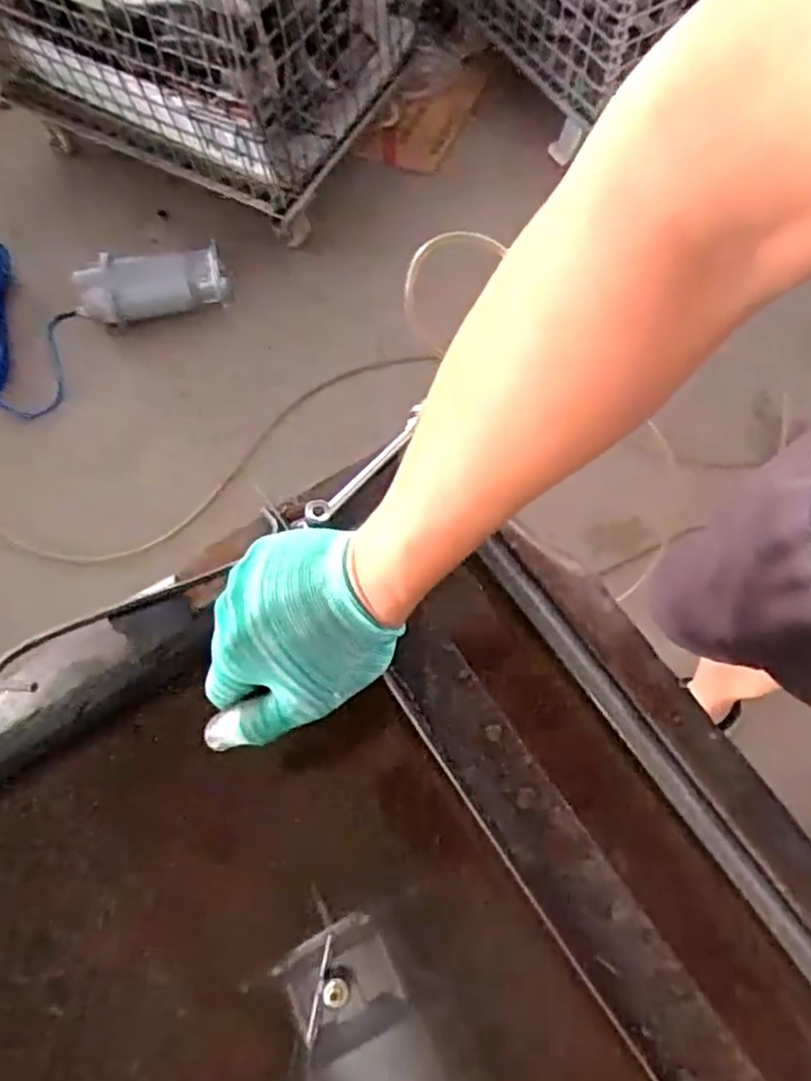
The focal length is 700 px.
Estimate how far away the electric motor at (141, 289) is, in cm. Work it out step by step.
Edge pixels: (77, 297), (224, 267)
True size ≈ 32.2 cm
Size in pixels = √((224 - 77)² + (297 - 267)²) = 150 px
Distance = focal length × true size / size in pixels = 700 × 32.2 / 150 = 150.3 cm
